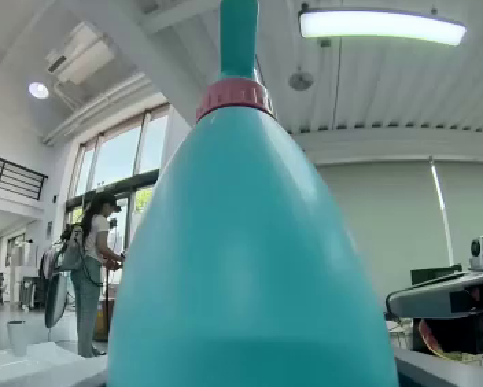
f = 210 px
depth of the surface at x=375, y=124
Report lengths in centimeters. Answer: From where the picture was taken, the surface at x=375, y=124 is about 242 cm away.
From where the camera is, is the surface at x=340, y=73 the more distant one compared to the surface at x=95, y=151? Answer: No.
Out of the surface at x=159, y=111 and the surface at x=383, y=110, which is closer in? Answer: Of the surface at x=159, y=111 and the surface at x=383, y=110, nearest the camera position is the surface at x=383, y=110.
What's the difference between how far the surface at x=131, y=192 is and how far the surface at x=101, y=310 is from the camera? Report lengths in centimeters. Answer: Taking the surface at x=101, y=310 as the reference, the surface at x=131, y=192 is farther away by 166 cm.
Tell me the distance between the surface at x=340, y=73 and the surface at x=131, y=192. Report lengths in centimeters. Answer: The surface at x=131, y=192 lies at a distance from the surface at x=340, y=73 of about 387 cm.
